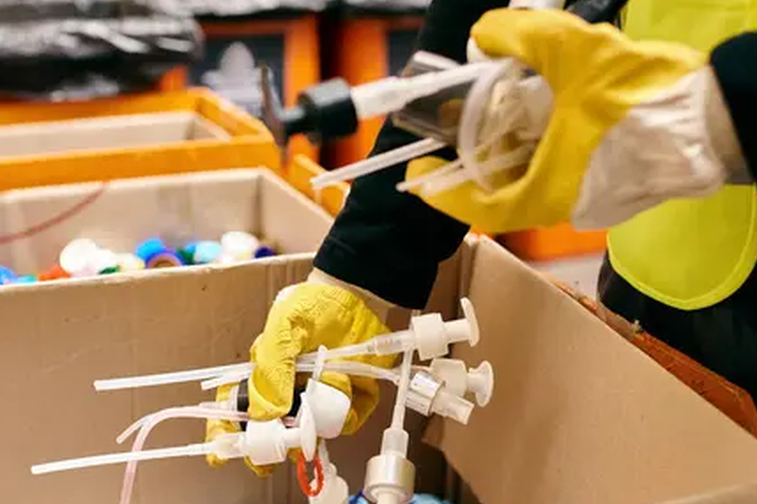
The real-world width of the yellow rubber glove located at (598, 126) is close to 110 millimeters.
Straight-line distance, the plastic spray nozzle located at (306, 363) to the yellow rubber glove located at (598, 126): 274 millimeters.
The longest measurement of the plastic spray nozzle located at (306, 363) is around 243 millimeters.
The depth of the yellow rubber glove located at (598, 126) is 770 millimeters.
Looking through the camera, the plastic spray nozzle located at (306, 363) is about 957 millimeters away.
